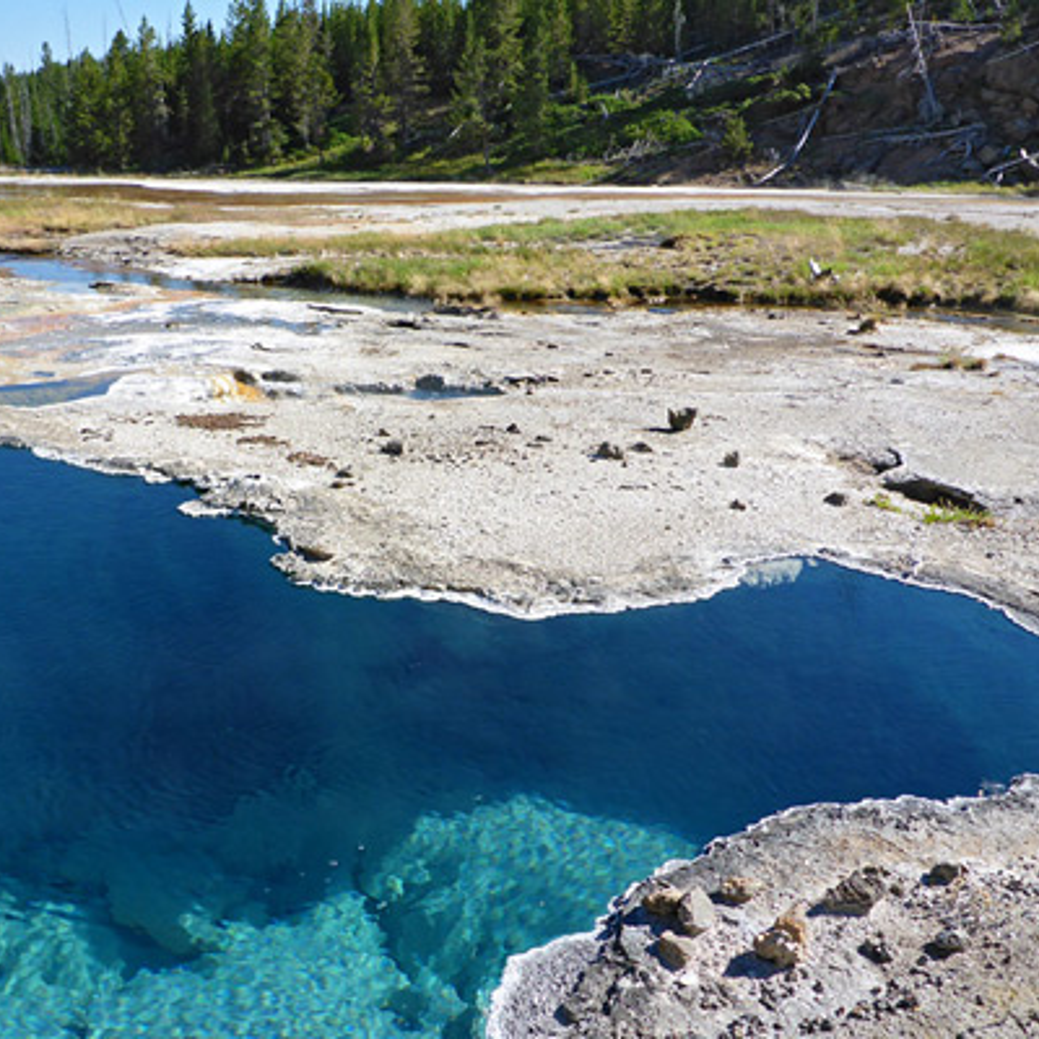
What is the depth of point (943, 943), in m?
5.615
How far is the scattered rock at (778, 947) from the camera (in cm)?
556.6
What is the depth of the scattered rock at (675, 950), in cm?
566.8
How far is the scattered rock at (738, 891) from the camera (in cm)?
611.7
